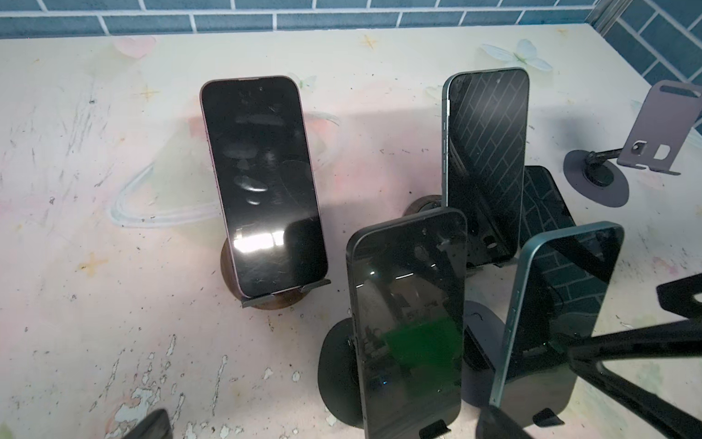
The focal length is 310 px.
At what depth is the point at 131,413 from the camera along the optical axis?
210 mm

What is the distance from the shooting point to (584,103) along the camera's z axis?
1.719 feet

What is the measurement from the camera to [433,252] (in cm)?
17.2

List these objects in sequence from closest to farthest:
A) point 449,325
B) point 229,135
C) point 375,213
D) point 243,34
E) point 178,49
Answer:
point 449,325
point 229,135
point 375,213
point 178,49
point 243,34

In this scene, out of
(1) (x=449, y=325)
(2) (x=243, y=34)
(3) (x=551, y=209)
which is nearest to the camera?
(1) (x=449, y=325)

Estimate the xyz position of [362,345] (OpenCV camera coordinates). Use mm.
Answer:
(5, 65, 167)

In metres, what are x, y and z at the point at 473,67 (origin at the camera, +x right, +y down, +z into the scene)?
(0.188, -0.220, 0.526)

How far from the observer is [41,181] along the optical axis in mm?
290

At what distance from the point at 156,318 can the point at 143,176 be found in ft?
0.495

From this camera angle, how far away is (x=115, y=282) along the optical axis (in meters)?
0.255

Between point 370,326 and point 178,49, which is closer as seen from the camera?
point 370,326

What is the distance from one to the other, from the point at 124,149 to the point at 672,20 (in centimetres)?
86.8

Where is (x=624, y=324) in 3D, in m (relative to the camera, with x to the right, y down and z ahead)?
(0.271, 0.099, 0.332)

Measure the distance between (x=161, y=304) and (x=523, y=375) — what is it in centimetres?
28.6

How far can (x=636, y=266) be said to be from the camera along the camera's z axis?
37.5cm

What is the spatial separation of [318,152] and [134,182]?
20.3 cm

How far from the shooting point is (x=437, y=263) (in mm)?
175

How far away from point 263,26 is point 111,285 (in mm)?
436

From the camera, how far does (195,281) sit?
0.269 m

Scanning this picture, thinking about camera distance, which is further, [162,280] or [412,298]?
[162,280]

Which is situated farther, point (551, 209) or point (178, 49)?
point (178, 49)

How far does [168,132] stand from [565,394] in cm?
44.8

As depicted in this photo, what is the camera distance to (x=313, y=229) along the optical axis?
0.781 ft
